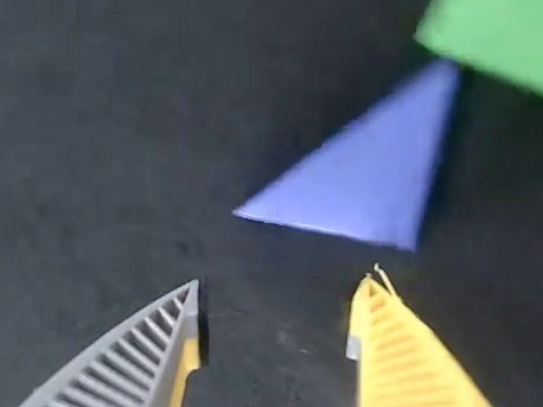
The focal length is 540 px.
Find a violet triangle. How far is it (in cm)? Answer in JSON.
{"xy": [364, 176], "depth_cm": 14.6}
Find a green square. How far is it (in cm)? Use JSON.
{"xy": [524, 10], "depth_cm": 12.0}
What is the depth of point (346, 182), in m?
0.148
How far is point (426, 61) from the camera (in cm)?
13.7
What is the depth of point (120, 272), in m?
0.181
